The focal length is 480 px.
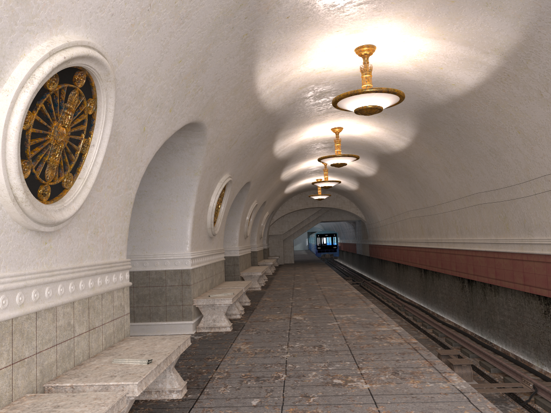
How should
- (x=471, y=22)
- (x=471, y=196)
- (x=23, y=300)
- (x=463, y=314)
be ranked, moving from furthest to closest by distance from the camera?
(x=463, y=314)
(x=471, y=196)
(x=471, y=22)
(x=23, y=300)

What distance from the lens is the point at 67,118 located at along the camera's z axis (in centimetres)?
305

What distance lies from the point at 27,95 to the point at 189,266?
5013 millimetres

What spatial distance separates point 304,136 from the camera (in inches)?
461

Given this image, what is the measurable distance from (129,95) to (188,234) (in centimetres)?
374

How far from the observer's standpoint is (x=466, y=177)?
10020mm

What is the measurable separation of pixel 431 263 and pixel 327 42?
9.62 metres

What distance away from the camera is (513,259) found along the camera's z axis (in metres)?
8.77

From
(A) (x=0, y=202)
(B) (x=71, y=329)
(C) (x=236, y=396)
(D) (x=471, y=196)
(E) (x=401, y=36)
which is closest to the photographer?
(A) (x=0, y=202)

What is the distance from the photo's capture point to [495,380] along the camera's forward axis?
25.5ft

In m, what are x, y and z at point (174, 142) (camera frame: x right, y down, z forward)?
(-1.39, -0.88, 6.56)

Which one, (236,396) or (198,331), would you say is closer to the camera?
(236,396)

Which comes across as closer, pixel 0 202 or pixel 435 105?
pixel 0 202

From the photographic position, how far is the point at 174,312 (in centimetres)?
725

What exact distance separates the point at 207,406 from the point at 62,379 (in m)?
1.31

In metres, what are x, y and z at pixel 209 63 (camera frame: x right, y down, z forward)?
(-0.68, -1.47, 4.90)

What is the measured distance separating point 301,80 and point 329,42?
1.23 meters

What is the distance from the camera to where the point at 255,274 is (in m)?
13.3

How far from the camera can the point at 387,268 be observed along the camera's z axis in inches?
860

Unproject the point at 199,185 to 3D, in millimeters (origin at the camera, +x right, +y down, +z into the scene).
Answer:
(-1153, -322, 7226)

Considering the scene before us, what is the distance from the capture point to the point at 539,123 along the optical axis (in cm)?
661

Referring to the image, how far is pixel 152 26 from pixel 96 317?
231 centimetres
